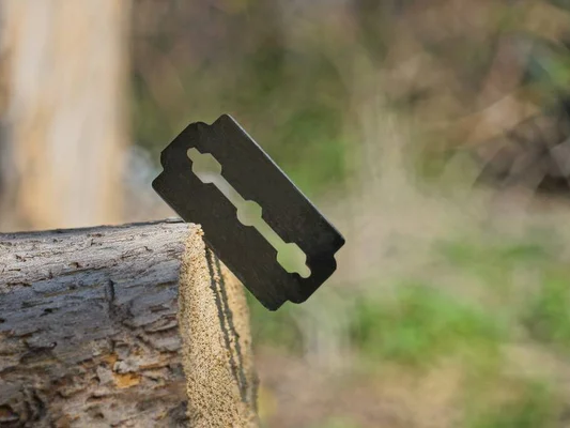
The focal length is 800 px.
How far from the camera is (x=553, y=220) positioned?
5.41m

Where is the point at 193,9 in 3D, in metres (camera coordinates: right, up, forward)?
(-0.80, 1.79, 7.01)

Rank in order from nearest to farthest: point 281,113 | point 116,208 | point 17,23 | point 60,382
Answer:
point 60,382 → point 17,23 → point 116,208 → point 281,113

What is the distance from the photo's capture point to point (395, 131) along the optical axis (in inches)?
222

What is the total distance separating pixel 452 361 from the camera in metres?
3.67

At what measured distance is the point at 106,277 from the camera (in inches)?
41.2

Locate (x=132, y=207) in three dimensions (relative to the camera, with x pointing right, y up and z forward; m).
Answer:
(-0.99, 0.04, 5.16)

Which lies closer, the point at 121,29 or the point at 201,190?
the point at 201,190

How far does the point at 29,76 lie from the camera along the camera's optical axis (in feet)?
11.2

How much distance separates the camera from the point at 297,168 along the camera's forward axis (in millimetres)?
5830

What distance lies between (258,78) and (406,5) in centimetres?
145

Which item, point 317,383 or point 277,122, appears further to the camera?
point 277,122

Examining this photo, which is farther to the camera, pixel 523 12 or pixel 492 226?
pixel 523 12

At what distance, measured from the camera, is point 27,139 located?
3.47m

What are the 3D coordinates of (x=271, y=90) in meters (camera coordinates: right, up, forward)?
(-0.11, 0.99, 6.41)

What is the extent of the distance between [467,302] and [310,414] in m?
1.08

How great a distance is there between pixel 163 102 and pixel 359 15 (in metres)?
1.77

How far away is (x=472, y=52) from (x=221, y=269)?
5648mm

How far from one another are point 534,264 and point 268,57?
2986mm

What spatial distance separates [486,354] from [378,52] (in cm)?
322

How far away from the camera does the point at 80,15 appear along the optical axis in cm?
385

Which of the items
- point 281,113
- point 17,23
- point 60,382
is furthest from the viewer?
point 281,113

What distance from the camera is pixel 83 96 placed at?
3936 millimetres
